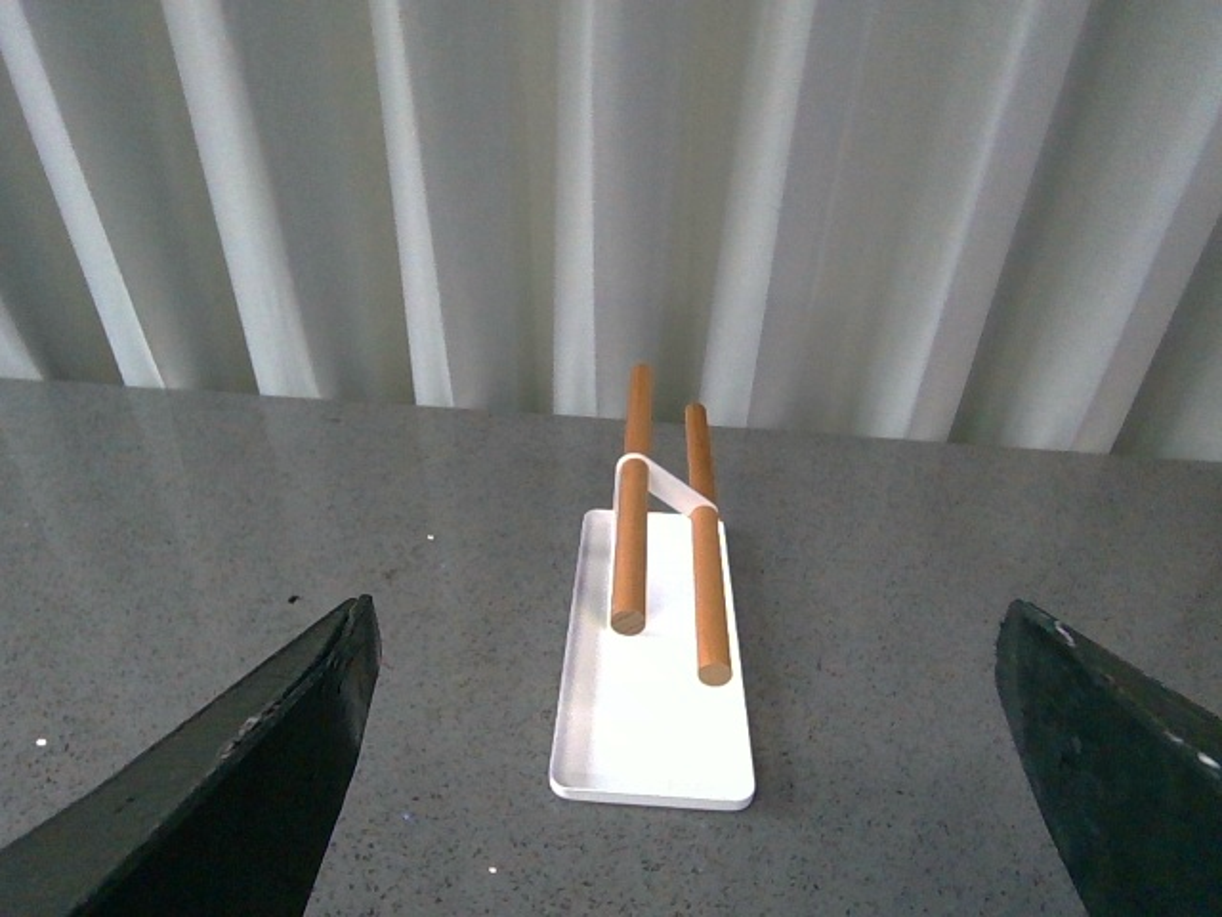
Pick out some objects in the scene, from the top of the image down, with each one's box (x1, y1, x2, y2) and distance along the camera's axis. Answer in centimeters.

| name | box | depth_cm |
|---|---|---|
| brown wooden rod | [611, 365, 653, 636] | 31.2 |
| brown wooden rod | [685, 403, 733, 686] | 34.0 |
| white rectangular tray | [550, 510, 754, 810] | 42.5 |

